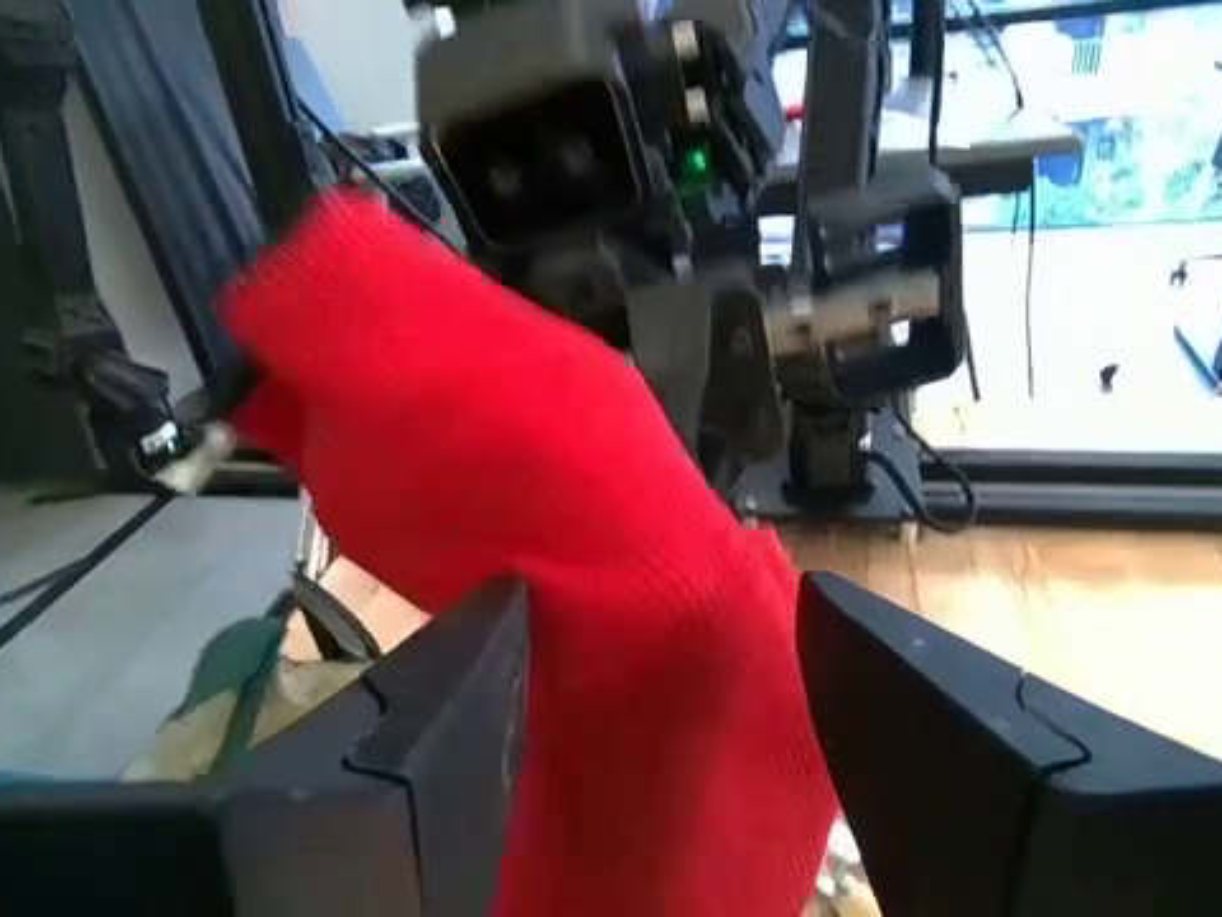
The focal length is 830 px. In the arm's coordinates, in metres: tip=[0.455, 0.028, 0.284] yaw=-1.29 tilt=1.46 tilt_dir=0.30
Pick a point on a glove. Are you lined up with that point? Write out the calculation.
Glove: pixel (530, 485)
Spot straight below the gripper: (681, 624)
Error right in the picture ≈ -0.017 m
Error up in the picture ≈ 0.006 m
Picture right, in the arm's axes = (cos(yaw), sin(yaw)) = (cos(-1.29), sin(-1.29)) = (0.277, -0.961)
Picture up, in the arm's axes = (-sin(yaw), cos(yaw)) = (0.961, 0.277)
Move = error right × picture right + error up × picture up = -0.017 × (0.277, -0.961) + 0.006 × (0.961, 0.277) = (0.001, 0.018) m
New position = tip + move = (0.455, 0.028) + (0.001, 0.018) = (0.456, 0.046) m
Length of the move = √(0.001² + 0.018²) = 0.018 m
Lined up (within 0.02 m)? 0.018 < 0.02, so yes
